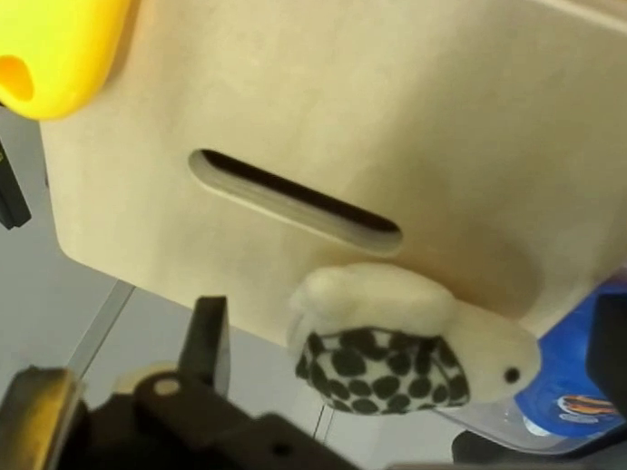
Estimate the camera's range to the wooden casing at (457, 128). A rough figure will do.
The distance from the camera to the wooden casing at (457, 128) is 137 millimetres.
Between the spot at (24, 87) and the spot at (187, 373), what's closest to the camera?
In this photo, of the spot at (24, 87) and the spot at (187, 373), the one closer to the camera is the spot at (187, 373).
Check: the spot at (578, 40) nearer than 200 millimetres to camera?
Yep
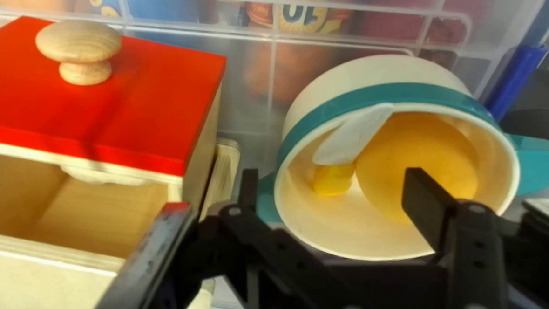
Estimate the camera's range to the pale wooden casing at (32, 282). A rough figure will do.
The distance from the camera to the pale wooden casing at (32, 282) is 174 millimetres.
Between the dark blue plastic latch at (517, 78) and the small red-fronted wooden drawer at (135, 104), what's closest to the camera?
In this photo, of the dark blue plastic latch at (517, 78) and the small red-fronted wooden drawer at (135, 104), the one closer to the camera is the small red-fronted wooden drawer.
Check: the round cream-white pot at (385, 70) nearer than 250 millimetres to camera?
Yep
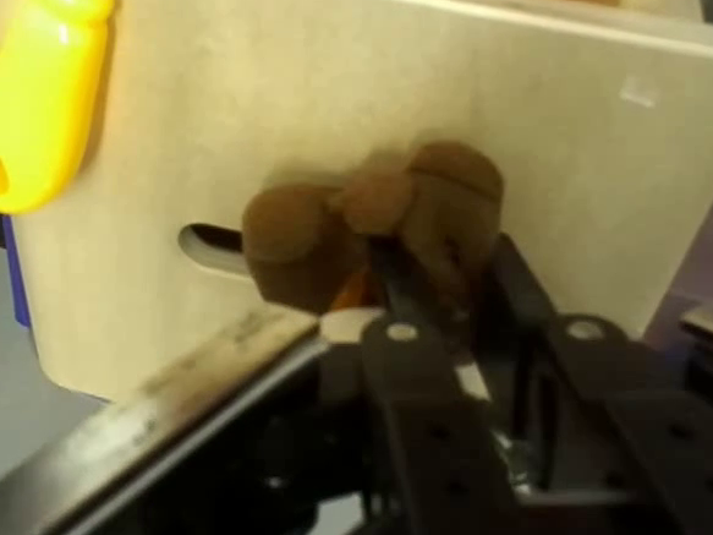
Estimate the camera's range to the brown plush at (366, 207). A rough figure will do.
The distance from the camera to the brown plush at (366, 207) is 164 millimetres.
Between the spot at (357, 279) and the spot at (105, 378), what's closest to the camera?
In this photo, of the spot at (357, 279) and the spot at (105, 378), the one closer to the camera is the spot at (357, 279).
Check: the pale wooden casing at (574, 119) nearer than 400 millimetres to camera?
Yep
